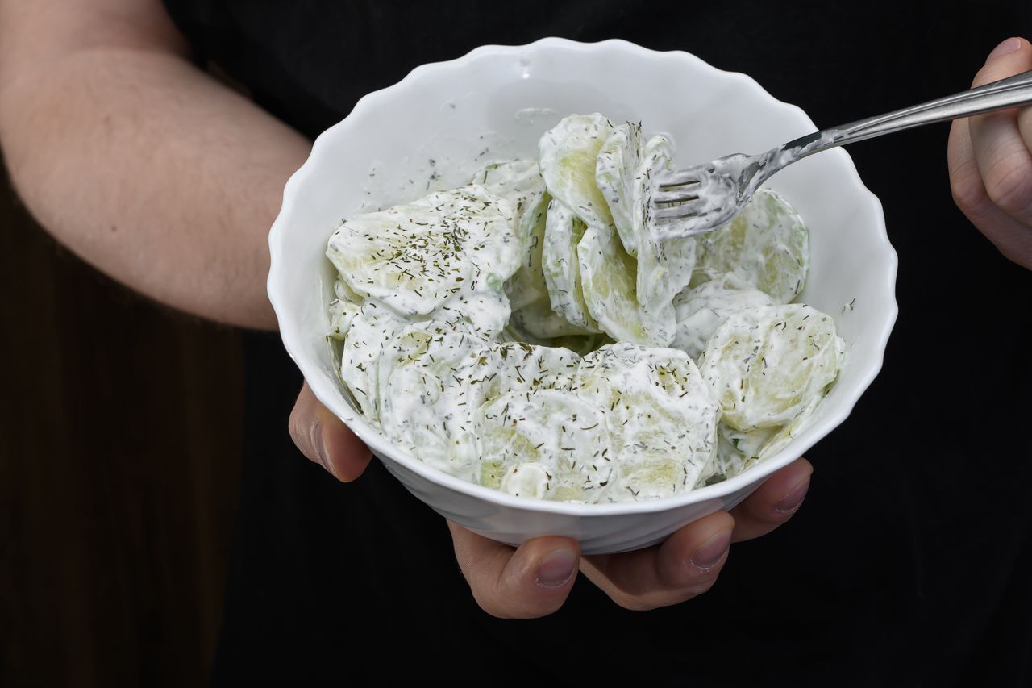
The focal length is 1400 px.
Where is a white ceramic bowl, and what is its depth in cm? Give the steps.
Position in the image: (511, 126)
Edges: (284, 203), (892, 271)
Apparent span = sqrt((892 - 284)**2 + (271 - 203)**2) = 612 px
True span ~ 16.5 cm
Depth = focal length * true span / apparent span = 1400 * 16.5 / 612 = 37.7 cm
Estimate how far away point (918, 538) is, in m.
0.456
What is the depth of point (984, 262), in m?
0.431
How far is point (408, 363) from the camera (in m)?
0.348
